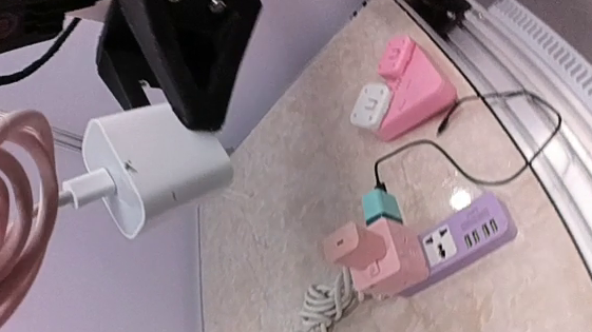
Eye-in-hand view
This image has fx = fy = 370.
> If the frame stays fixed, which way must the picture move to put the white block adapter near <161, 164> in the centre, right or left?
Right.
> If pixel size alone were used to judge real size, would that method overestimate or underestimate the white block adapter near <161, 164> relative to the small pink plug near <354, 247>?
Overestimate.
